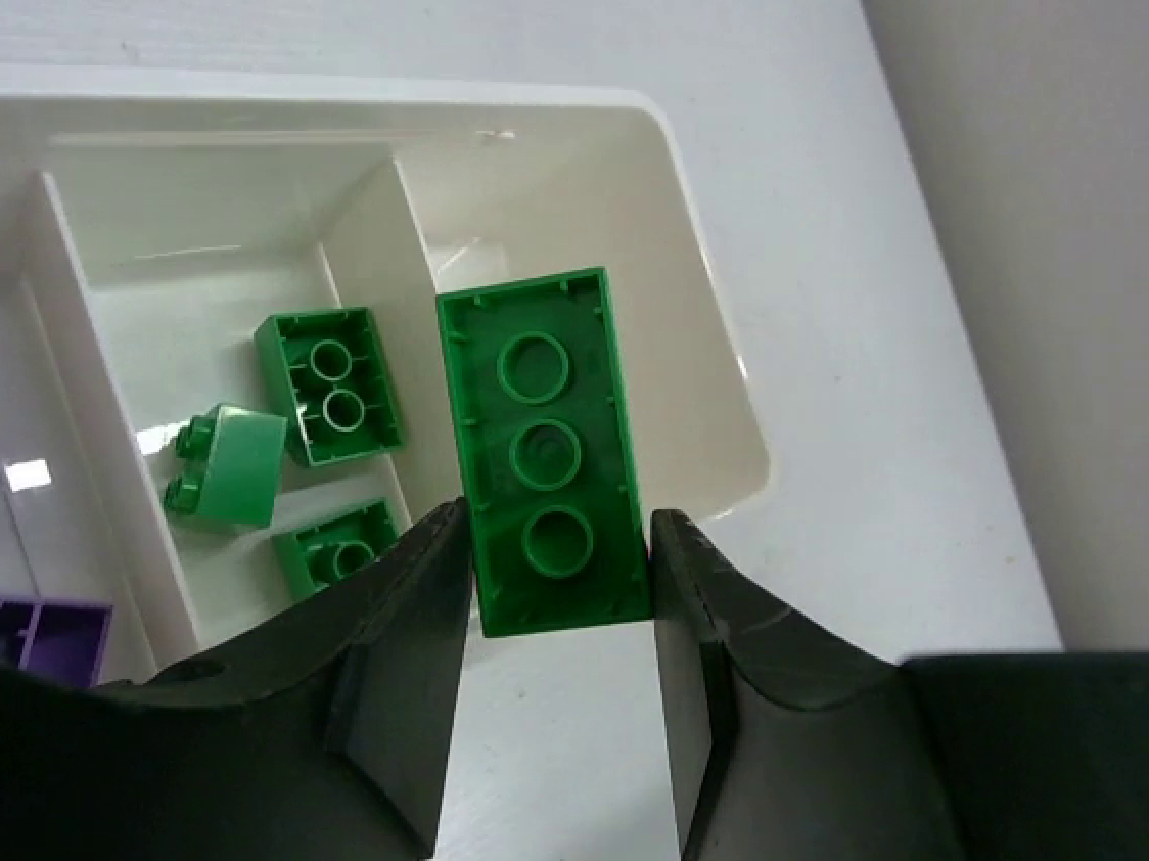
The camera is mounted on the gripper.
Judging from the image, the green lego at x=534, y=383 is about 6.2 centimetres long.
Of the green lego at x=534, y=383 and the green brick at x=230, y=446, the one in front from the camera's view is the green lego.
The width of the green lego at x=534, y=383 is 3.0 centimetres.
The segment joining the green lego at x=534, y=383 and the green brick at x=230, y=446 has a length of 11.2 centimetres.
